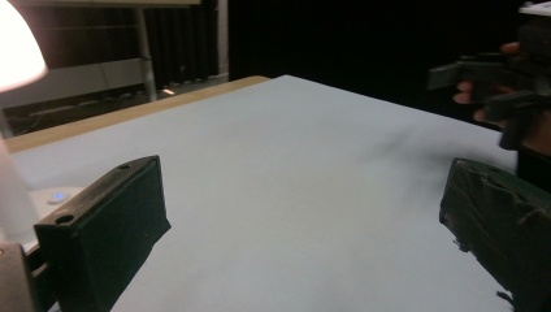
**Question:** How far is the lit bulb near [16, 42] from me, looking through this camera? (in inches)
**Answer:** Around 5.9 inches.

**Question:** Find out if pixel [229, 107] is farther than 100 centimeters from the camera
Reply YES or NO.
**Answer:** NO

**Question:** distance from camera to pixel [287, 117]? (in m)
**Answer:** The depth is 0.493 meters.

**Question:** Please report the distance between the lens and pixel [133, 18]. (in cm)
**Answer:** Close to 157.8 centimeters.

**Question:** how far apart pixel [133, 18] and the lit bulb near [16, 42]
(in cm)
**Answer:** I get 173.0 centimeters.

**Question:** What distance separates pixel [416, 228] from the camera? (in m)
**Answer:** Roughly 0.279 meters from the viewpoint.

